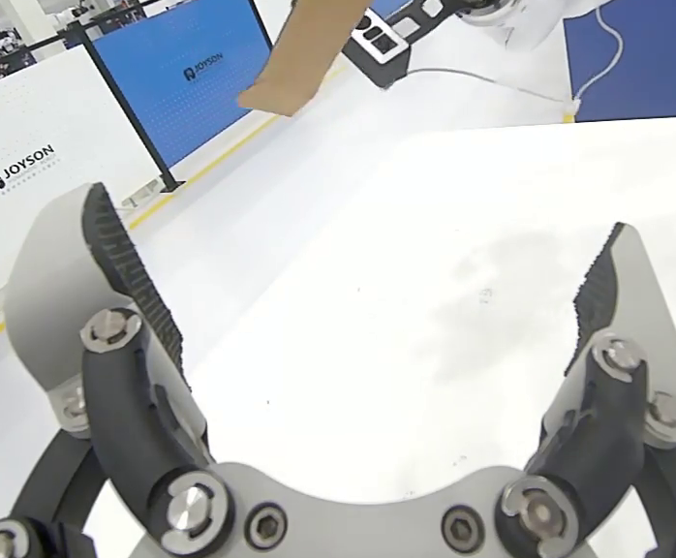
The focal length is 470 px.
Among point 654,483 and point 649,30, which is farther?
point 649,30

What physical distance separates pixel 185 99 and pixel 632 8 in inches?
113.72

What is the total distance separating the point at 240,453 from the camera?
0.491m

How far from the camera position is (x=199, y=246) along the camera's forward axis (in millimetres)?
2464

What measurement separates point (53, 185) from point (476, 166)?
2.704 m

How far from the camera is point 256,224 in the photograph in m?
2.434

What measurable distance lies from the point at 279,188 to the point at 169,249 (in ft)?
2.238

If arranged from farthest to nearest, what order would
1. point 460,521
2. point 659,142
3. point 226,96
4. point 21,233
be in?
point 226,96, point 21,233, point 659,142, point 460,521

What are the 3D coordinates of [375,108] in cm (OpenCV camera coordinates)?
(26.0, -119.4, 312.5)

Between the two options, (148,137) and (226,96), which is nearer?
(148,137)

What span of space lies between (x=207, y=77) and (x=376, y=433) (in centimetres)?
346.3

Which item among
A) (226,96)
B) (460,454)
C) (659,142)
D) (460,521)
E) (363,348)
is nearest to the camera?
(460,521)

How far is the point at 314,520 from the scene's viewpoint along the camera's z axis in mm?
67

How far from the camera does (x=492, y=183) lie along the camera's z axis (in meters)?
0.680

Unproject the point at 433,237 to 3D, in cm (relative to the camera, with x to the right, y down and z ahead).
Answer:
(13.1, -5.6, 63.5)

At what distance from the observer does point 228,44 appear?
3.391 metres

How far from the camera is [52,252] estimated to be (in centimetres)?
9.1

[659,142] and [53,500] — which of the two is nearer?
[53,500]

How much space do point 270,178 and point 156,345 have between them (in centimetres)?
281.1

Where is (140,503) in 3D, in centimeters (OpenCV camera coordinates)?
(-2.7, 3.1, 7.0)

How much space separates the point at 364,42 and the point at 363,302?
0.330m

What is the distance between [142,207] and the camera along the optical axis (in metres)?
3.157

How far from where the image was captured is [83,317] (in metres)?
0.086
